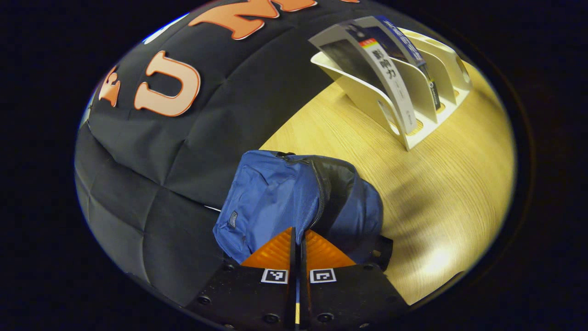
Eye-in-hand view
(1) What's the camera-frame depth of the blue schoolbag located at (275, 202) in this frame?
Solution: 28.0 cm, roughly.
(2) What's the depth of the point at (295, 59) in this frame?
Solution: 37.3 cm, roughly.
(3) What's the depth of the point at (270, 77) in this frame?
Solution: 41.6 cm, roughly.
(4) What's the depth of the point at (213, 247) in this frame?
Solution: 52.0 cm, roughly.
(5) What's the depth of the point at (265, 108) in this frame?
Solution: 52.2 cm, roughly.
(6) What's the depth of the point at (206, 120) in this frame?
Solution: 48.9 cm, roughly.
